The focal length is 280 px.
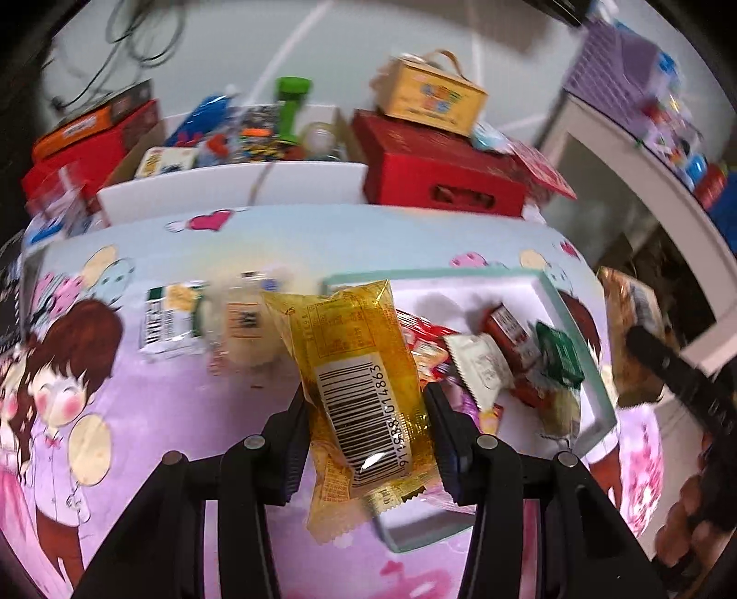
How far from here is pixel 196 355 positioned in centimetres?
20.8

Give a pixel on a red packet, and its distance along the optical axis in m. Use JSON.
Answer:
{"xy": [507, 325], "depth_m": 0.263}

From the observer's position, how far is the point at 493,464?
64 millimetres

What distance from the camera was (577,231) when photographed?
105.1 centimetres

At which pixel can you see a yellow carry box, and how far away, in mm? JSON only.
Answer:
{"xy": [433, 95], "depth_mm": 432}

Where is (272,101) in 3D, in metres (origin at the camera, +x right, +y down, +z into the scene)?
(-0.207, -0.474, 0.463)

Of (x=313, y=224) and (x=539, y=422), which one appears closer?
(x=539, y=422)

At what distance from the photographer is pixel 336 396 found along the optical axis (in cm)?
9.3

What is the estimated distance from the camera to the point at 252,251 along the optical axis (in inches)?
10.96

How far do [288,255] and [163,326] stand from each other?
14.8 centimetres

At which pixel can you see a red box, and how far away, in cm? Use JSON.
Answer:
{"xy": [442, 171], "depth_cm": 42.4}

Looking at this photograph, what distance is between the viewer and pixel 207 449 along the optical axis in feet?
0.562

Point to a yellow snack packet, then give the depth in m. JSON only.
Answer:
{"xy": [355, 369], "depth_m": 0.098}

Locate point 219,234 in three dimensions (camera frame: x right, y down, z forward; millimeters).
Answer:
(-168, -94, 281)

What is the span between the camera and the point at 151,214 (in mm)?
300

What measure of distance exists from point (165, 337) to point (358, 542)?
0.217m

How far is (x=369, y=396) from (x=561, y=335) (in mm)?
292

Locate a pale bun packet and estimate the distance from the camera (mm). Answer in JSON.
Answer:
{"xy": [244, 327], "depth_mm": 192}

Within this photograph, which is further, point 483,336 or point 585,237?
point 585,237

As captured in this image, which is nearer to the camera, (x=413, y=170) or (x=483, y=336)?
(x=483, y=336)

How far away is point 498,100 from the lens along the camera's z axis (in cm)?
52.4

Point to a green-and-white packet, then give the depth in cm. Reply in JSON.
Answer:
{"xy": [173, 318], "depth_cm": 19.6}

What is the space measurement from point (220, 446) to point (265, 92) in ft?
2.127
